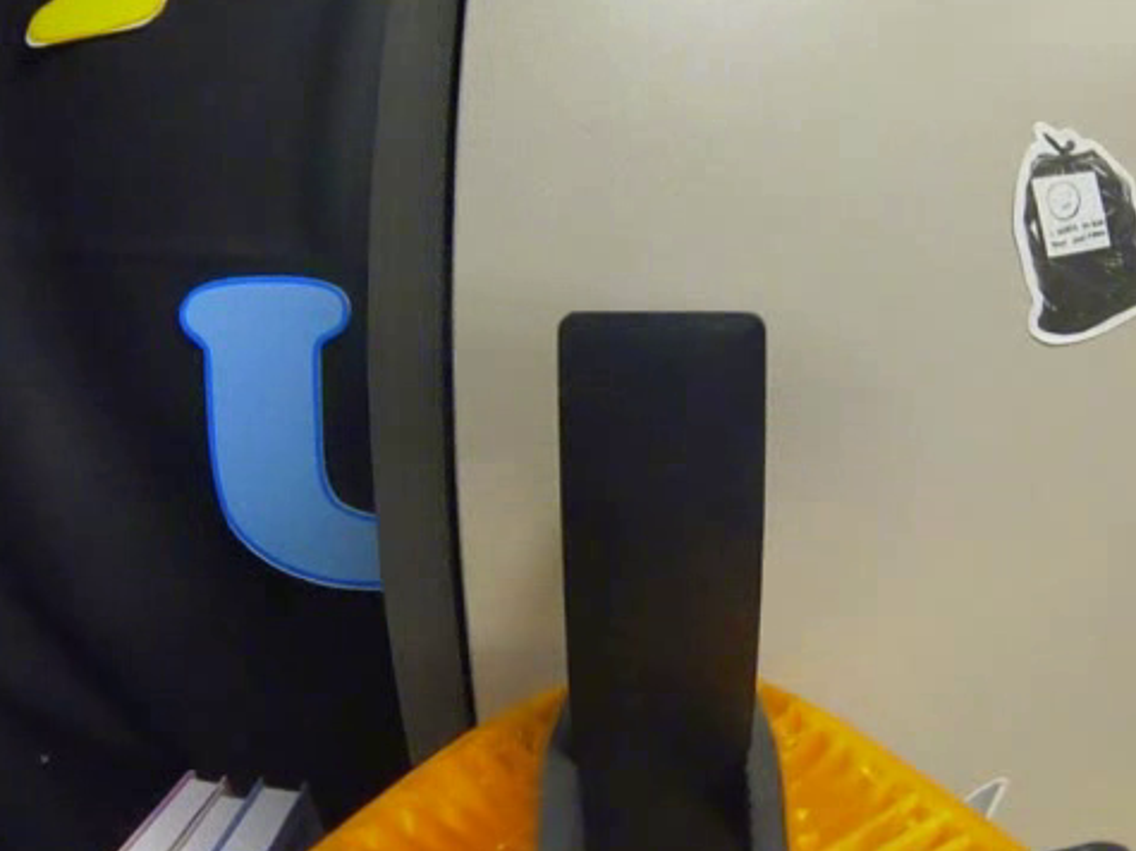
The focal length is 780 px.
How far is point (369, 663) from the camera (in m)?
0.60
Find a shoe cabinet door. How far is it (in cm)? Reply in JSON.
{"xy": [936, 187], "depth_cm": 15.1}
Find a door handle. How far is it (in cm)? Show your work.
Pixel: (661, 594)
Edge pixels: (565, 623), (759, 623)
Apparent size = 759 - 565 = 194 px
Actual size ≈ 2.9 cm
Distance from the camera = focal length * actual size / apparent size = 780 * 2.9 / 194 = 11.7 cm
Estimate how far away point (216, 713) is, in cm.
57.5
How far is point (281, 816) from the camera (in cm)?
33.8
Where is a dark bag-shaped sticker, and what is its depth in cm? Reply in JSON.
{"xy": [1091, 235], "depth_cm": 15.6}
